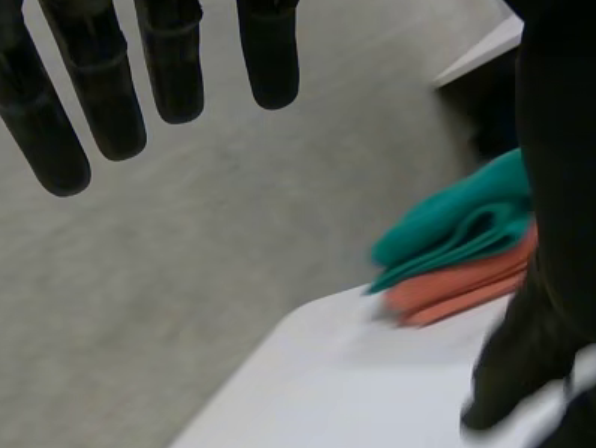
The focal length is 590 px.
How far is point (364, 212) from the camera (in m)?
1.234
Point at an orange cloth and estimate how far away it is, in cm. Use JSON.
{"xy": [433, 297], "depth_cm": 62.6}
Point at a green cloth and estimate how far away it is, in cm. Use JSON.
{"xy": [476, 219], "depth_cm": 58.1}
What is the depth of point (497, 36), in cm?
186.5
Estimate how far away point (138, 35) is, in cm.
89.2
